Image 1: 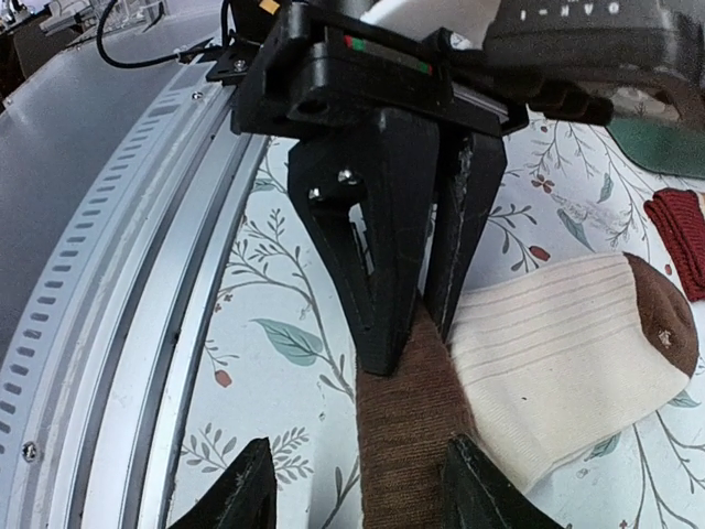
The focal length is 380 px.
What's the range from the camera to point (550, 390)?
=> 12.4 cm
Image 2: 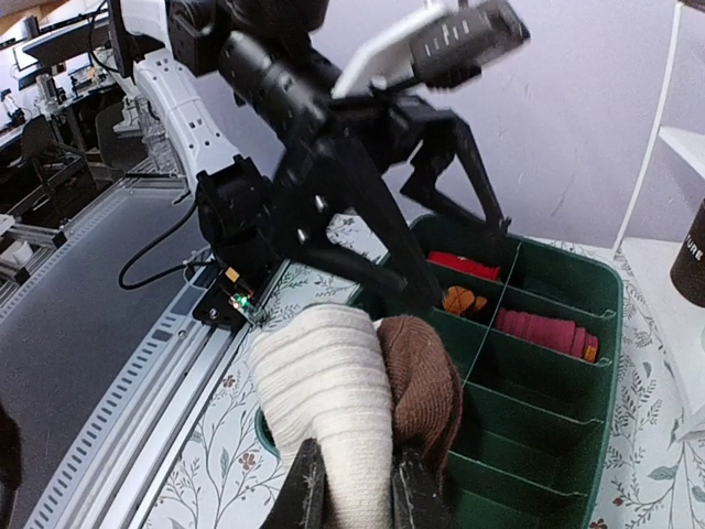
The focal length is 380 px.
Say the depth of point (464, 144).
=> 21.5 cm
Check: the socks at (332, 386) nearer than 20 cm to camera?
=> yes
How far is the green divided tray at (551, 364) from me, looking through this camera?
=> 29.2 cm
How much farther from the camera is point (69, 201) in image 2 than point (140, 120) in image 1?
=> 220.9 cm
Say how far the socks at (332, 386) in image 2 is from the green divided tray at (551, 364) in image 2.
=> 27.7 cm
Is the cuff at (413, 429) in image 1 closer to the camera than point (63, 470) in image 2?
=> yes
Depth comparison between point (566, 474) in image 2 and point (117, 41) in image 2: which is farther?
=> point (117, 41) in image 2
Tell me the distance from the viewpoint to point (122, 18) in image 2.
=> 31.8 cm
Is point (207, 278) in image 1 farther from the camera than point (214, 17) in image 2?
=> no
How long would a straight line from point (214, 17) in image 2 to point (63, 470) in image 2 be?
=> 44.2 cm
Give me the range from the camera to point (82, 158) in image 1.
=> 24.6 cm
